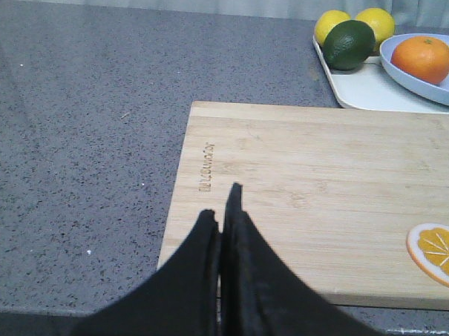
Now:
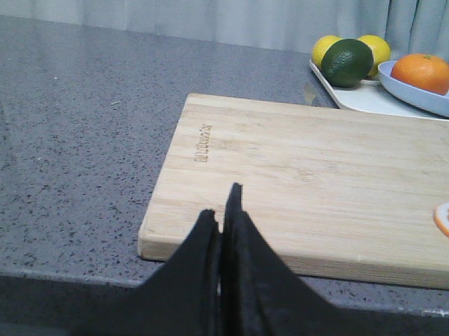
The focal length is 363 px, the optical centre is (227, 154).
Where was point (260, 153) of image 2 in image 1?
[257, 175]
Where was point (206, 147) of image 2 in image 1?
[209, 173]
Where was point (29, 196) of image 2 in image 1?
[62, 234]
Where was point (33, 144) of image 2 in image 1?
[59, 174]
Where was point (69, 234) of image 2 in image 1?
[100, 272]
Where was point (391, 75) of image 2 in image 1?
[391, 60]
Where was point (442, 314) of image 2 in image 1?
[402, 332]
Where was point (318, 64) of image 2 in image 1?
[321, 45]
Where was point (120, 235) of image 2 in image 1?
[141, 270]
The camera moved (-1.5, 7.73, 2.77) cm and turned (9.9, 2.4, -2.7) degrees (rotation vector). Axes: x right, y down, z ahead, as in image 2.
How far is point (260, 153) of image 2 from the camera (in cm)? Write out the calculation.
In image 1: (257, 175)
Lens distortion: small
With the camera's turn undone = (257, 175) rotated by (-9.9, -2.4, 2.7) degrees = (240, 240)
Parallax in y = 240 − 153 = 87 px
Pixels from centre = 240 − 154 = 86 px
Depth = (focal length × move down − pixels from centre × move ahead) / parallax = (363 × 7.73 − 86 × 2.77) / 87 = (2805.99 − 238.22) / 87 = 2567.77 / 87 = 29.5 cm
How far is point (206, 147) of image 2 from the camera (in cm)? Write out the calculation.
In image 1: (209, 173)
Lens distortion: small
With the camera's turn undone = (209, 173) rotated by (-9.9, -2.4, 2.7) degrees = (191, 236)
Parallax in y = 236 − 147 = 89 px
Pixels from centre = 236 − 154 = 82 px
Depth = (focal length × move down − pixels from centre × move ahead) / parallax = (363 × 7.73 − 82 × 2.77) / 89 = (2805.99 − 227.14) / 89 = 2578.85 / 89 = 29.0 cm
